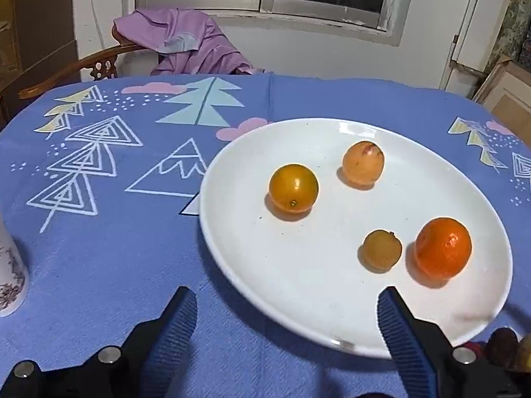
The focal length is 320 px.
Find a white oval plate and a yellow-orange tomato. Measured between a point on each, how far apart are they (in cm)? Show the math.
White oval plate: at (301, 272), depth ≈ 21.5 cm
Yellow-orange tomato: at (292, 188), depth ≈ 23.0 cm
Gap across the image ≈ 5.9 cm
Depth gap = 23.0 - 21.5 = 1.5 cm
Distance = √(gap across the image² + depth gap²) = √(5.9² + 1.5²) = 6.1 cm
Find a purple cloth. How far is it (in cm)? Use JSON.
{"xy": [192, 44], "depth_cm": 82.8}
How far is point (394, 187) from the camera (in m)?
0.30
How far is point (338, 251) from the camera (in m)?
0.23
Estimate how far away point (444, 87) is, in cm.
134.9
